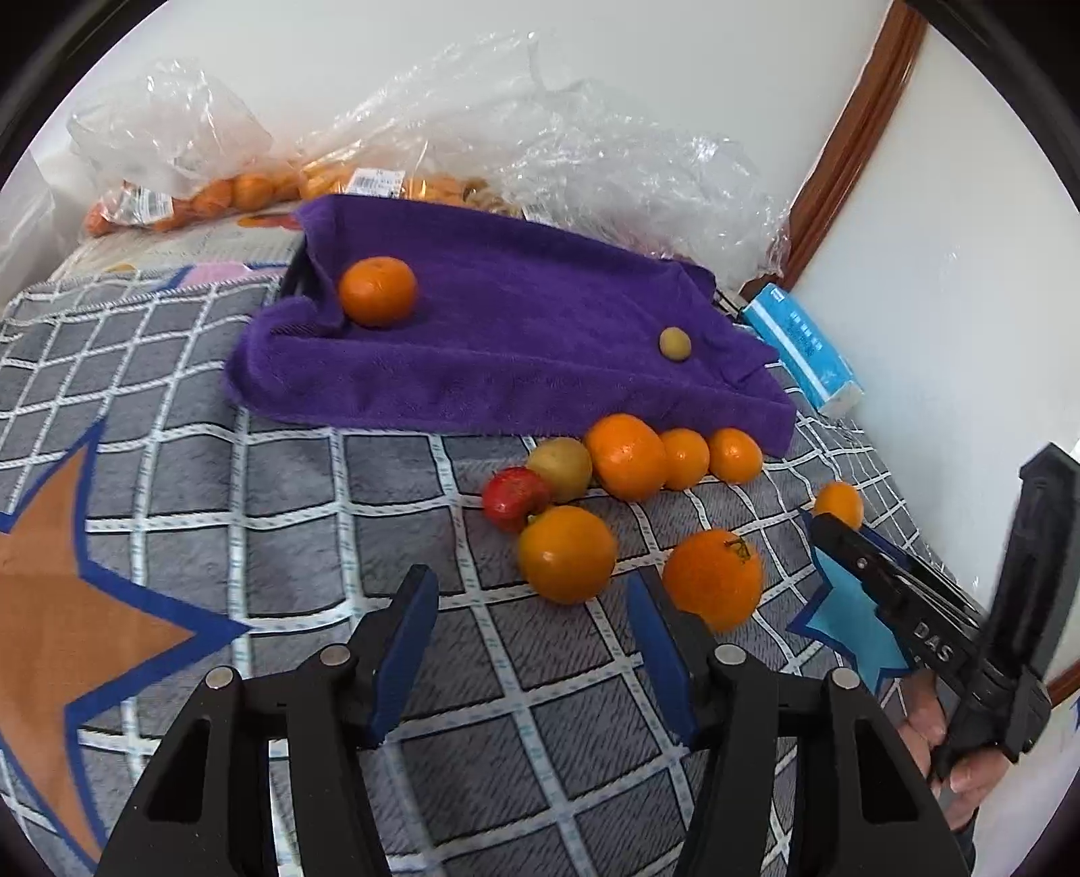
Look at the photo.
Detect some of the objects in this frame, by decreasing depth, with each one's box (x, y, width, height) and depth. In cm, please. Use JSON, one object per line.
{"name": "blue tissue pack", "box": [742, 283, 121, 135], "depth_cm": 34.1}
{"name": "clear plastic bag", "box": [298, 34, 488, 257], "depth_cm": 29.8}
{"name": "yellow-green round fruit", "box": [659, 327, 32, 35], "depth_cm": 27.9}
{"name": "orange fruit", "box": [271, 167, 31, 35], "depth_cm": 27.1}
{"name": "orange fruit", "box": [232, 173, 43, 40], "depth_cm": 24.4}
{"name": "purple towel-covered tray", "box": [225, 196, 570, 260], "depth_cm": 24.2}
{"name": "orange fruit", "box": [709, 428, 54, 56], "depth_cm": 21.2}
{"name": "orange fruit", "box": [660, 428, 50, 62], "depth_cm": 19.1}
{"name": "orange fruit", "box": [338, 256, 79, 71], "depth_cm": 17.9}
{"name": "orange fruit", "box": [584, 414, 84, 88], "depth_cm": 16.6}
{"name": "orange fruit", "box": [525, 437, 68, 66], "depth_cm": 16.1}
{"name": "red fruit", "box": [482, 466, 69, 67], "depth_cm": 14.5}
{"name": "orange fruit", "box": [662, 529, 101, 104], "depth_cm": 13.8}
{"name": "orange fruit", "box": [518, 505, 99, 99], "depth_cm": 12.9}

